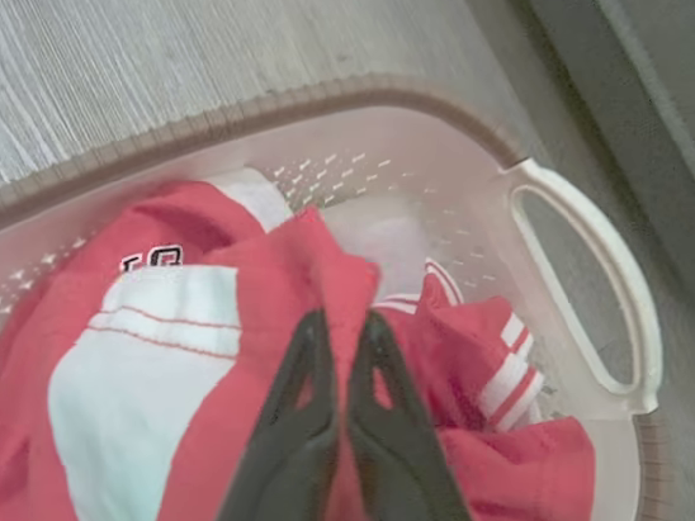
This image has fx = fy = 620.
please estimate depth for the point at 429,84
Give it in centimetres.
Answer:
24.2 cm
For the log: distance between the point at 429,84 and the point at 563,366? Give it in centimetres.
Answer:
13.8 cm
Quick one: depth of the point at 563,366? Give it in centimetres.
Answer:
27.6 cm
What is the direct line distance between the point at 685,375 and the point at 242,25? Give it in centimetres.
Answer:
39.9 cm
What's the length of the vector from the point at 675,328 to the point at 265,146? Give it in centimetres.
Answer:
36.3 cm
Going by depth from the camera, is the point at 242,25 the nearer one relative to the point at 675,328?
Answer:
yes
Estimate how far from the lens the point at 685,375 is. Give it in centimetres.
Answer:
45.3 cm
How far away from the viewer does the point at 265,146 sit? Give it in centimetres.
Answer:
23.8 cm
